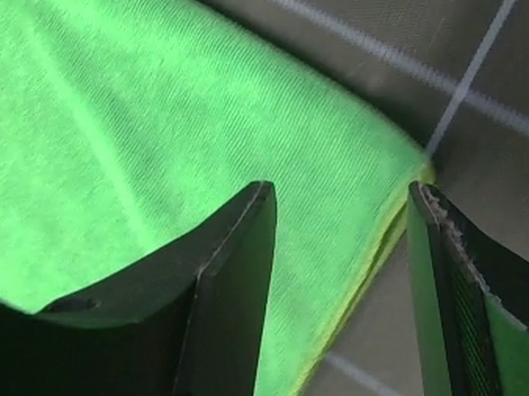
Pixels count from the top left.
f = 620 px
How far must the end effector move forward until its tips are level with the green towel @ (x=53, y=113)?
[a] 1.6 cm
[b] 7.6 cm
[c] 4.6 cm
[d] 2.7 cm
b
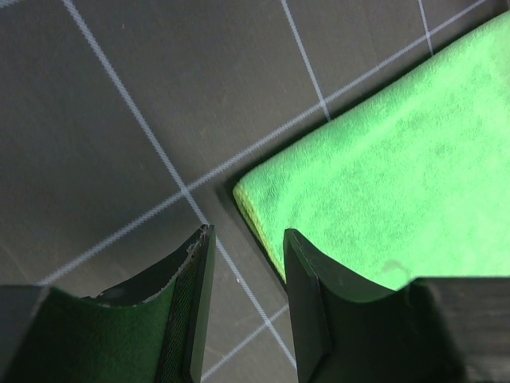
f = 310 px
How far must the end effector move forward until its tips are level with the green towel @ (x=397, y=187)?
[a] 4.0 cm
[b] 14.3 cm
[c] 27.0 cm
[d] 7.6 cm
d
